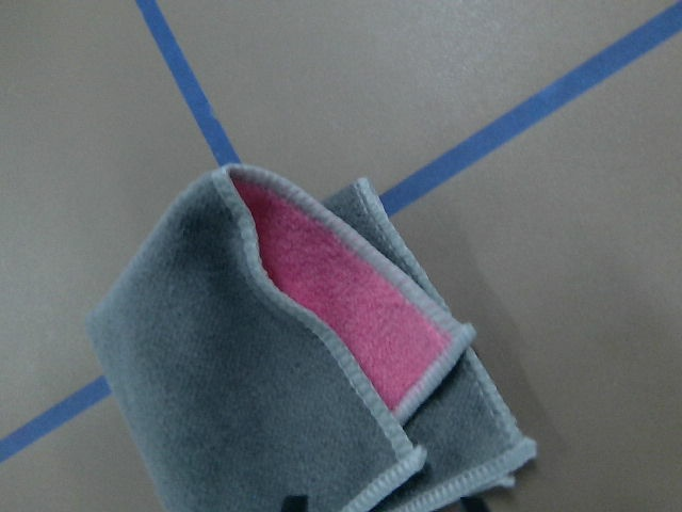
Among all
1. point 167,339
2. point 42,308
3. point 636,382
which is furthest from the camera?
point 42,308

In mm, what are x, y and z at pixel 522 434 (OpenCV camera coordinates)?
(64, 63, 173)

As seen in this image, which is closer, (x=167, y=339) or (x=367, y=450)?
(x=367, y=450)

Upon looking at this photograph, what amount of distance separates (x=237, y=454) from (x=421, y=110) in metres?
0.15

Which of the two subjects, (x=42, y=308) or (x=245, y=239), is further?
(x=42, y=308)

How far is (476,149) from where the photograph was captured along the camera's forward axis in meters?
0.19

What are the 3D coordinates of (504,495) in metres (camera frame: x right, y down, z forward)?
(0.057, 0.085, 0.173)

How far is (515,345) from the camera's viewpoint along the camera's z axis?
179 millimetres

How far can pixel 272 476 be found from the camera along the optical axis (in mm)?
181

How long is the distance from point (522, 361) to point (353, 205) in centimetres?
8.6

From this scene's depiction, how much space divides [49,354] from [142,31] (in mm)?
169

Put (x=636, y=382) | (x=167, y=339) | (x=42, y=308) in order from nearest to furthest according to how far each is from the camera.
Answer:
1. (x=636, y=382)
2. (x=167, y=339)
3. (x=42, y=308)

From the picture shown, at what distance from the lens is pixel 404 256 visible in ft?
0.62

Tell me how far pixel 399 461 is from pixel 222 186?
4.65 inches

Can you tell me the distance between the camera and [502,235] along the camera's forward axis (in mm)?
187

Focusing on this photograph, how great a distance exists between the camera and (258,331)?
0.614 ft

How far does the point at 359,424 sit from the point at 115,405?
0.12 metres

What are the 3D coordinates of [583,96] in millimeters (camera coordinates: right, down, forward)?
(92, -60, 186)

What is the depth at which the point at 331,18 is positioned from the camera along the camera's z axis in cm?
22.2

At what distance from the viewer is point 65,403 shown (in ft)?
0.76

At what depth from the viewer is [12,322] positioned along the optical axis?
0.25 metres

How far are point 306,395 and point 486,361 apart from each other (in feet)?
0.22

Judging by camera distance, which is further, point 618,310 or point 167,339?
point 167,339
